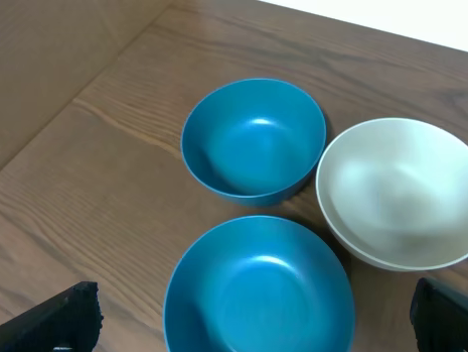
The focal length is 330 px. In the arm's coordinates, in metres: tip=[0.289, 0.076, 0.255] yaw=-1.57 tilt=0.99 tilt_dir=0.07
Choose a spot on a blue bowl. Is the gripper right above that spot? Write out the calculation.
Blue bowl: pixel (259, 303)
Going straight down, the gripper lands at: (273, 350)
Error right in the picture ≈ -0.013 m
Error up in the picture ≈ 0.045 m
Picture right, in the arm's axes = (cos(yaw), sin(yaw)) = (cos(-1.57), sin(-1.57)) = (0.001, -1.000)
Picture up, in the arm's axes = (-sin(yaw), cos(yaw)) = (1.000, 0.001)
Move = error right × picture right + error up × picture up = -0.013 × (0.001, -1.000) + 0.045 × (1.000, 0.001) = (0.045, 0.013) m
Goal = tip + move = (0.289, 0.076) + (0.045, 0.013) = (0.334, 0.089) m
Distance to move = √(0.045² + 0.013²) = 0.047 m
Lined up (within 0.02 m)? 0.047 ≥ 0.02, so no
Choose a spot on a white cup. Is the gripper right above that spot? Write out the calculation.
White cup: pixel (406, 193)
Going straight down, the gripper lands at: (273, 350)
Error right in the picture ≈ 0.162 m
Error up in the picture ≈ 0.166 m
Picture right, in the arm's axes = (cos(yaw), sin(yaw)) = (cos(-1.57), sin(-1.57)) = (0.001, -1.000)
Picture up, in the arm's axes = (-sin(yaw), cos(yaw)) = (1.000, 0.001)
Move = error right × picture right + error up × picture up = 0.162 × (0.001, -1.000) + 0.166 × (1.000, 0.001) = (0.166, -0.162) m
Goal = tip + move = (0.289, 0.076) + (0.166, -0.162) = (0.455, -0.086) m
Distance to move = √(0.166² + (-0.162)²) = 0.232 m
Lined up (within 0.02 m)? 0.232 ≥ 0.02, so no
